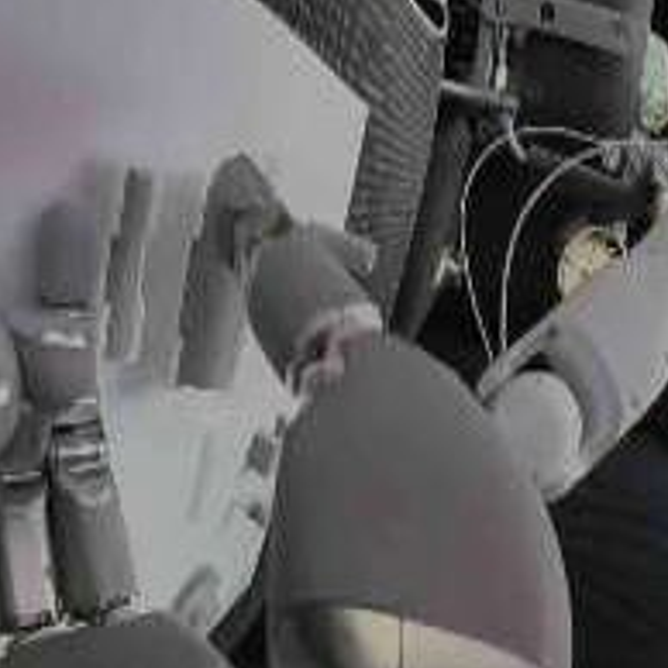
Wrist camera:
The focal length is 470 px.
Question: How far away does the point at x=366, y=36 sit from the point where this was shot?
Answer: 13.2 in.

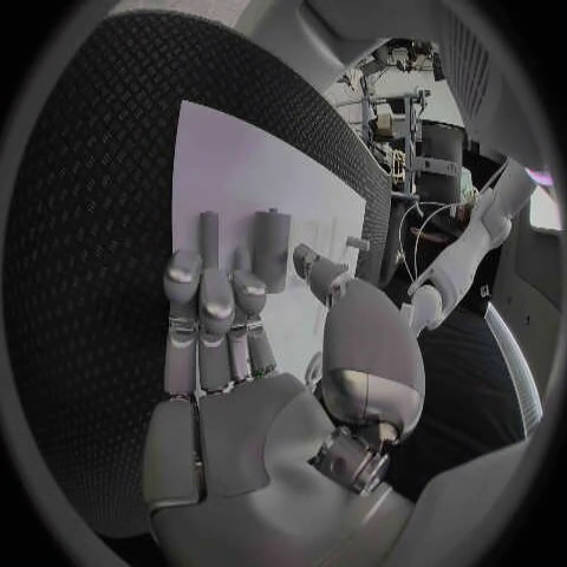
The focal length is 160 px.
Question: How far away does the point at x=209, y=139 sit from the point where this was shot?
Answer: 3.9 in.

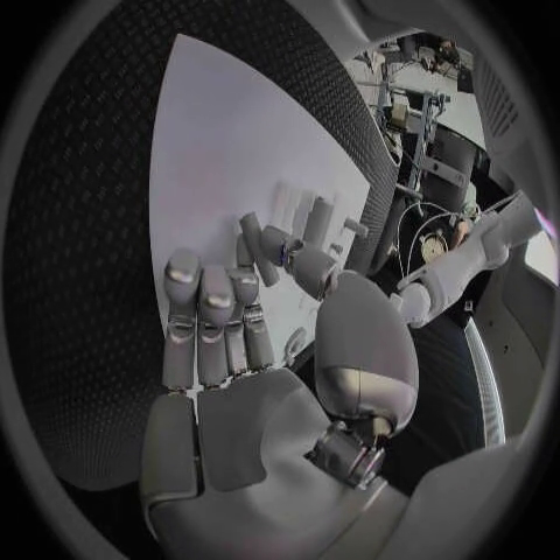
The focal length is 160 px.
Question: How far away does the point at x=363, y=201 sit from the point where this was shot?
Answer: 11.9 in.

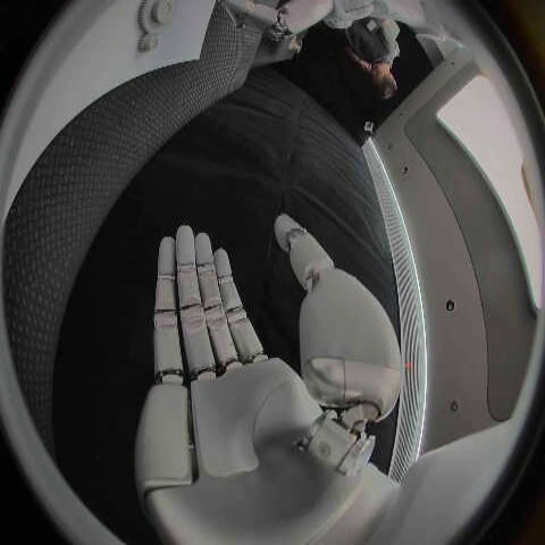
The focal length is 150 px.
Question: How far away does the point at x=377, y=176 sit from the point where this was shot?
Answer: 81.3 in.

